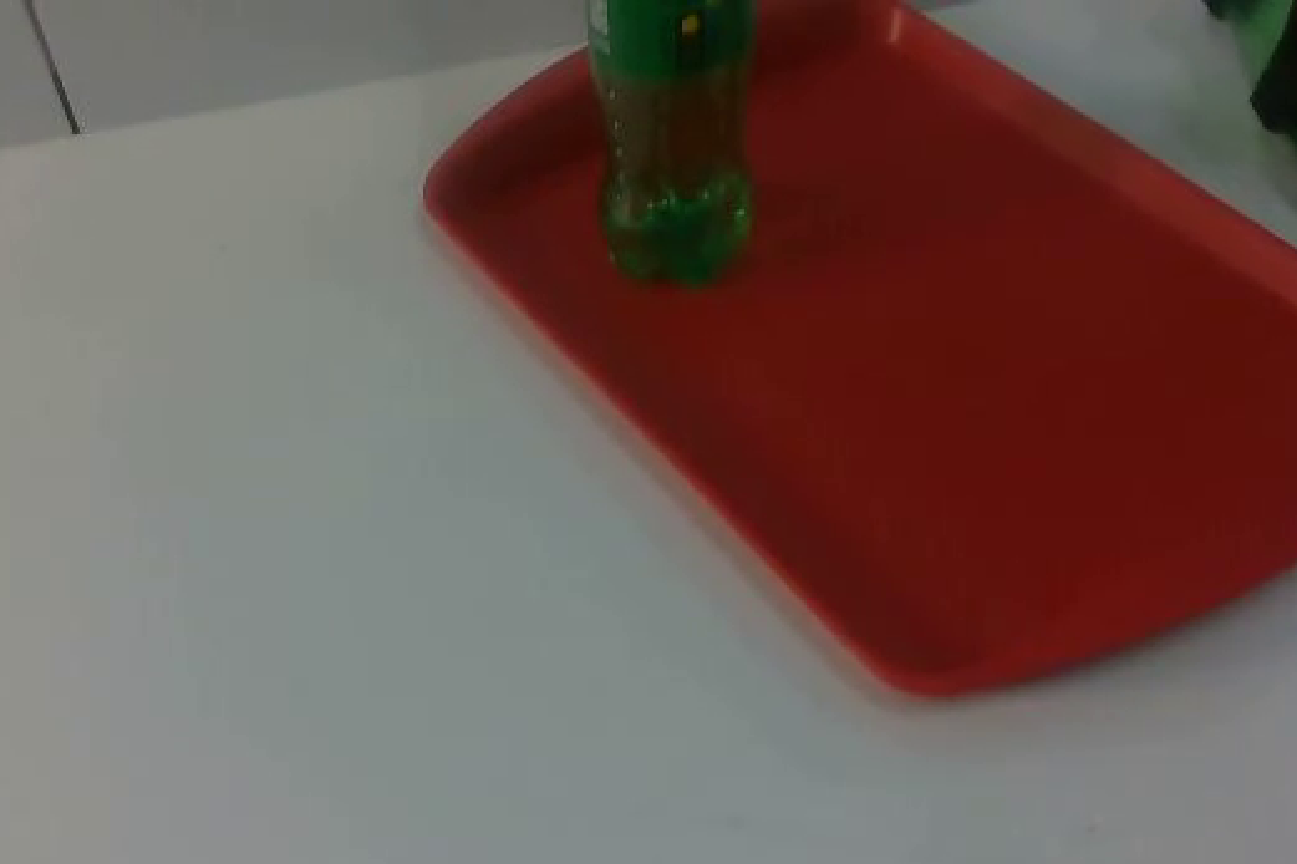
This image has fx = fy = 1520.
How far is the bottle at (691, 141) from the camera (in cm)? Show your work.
True size ≈ 5.1 cm
Opposite edges: (608, 141), (743, 141)
Apparent size = 743 − 608 = 135 px
Depth = focal length × true size / apparent size = 1520 × 5.1 / 135 = 57.4 cm
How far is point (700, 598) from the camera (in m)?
0.515
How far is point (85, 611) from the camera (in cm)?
52.7
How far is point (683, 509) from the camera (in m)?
0.541
